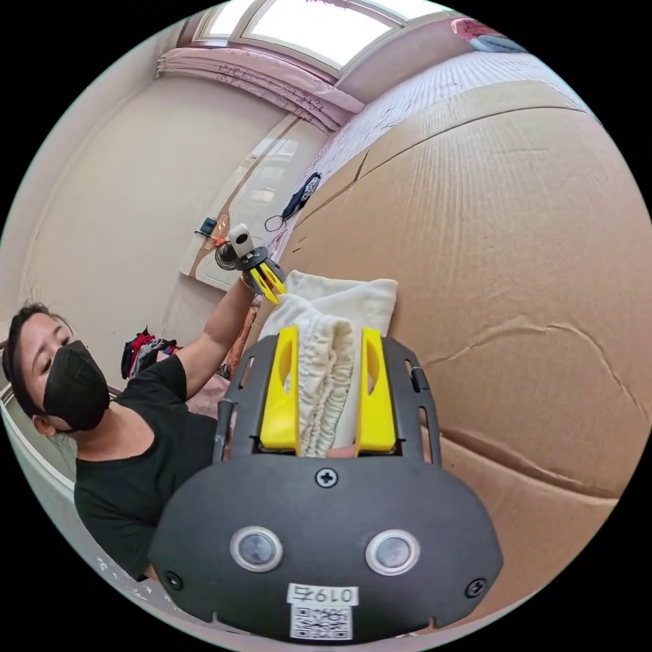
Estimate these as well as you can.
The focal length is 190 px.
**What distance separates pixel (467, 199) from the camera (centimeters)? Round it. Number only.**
22

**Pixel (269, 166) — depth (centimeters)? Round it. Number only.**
176

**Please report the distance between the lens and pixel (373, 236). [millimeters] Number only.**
418

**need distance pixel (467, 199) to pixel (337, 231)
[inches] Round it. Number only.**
17

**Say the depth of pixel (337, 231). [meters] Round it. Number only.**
0.60

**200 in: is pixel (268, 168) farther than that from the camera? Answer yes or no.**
no

